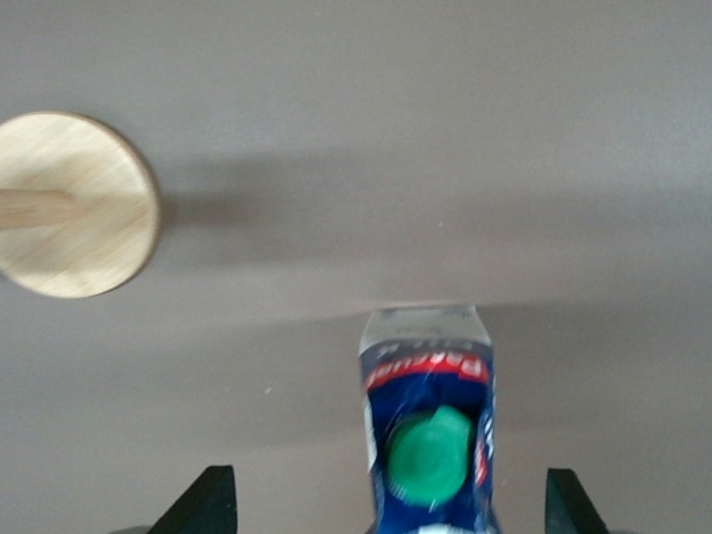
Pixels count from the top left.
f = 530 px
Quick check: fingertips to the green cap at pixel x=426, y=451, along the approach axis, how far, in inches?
Approximately 1.2 in.

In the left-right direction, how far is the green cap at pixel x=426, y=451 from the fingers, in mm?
11 mm to the right.

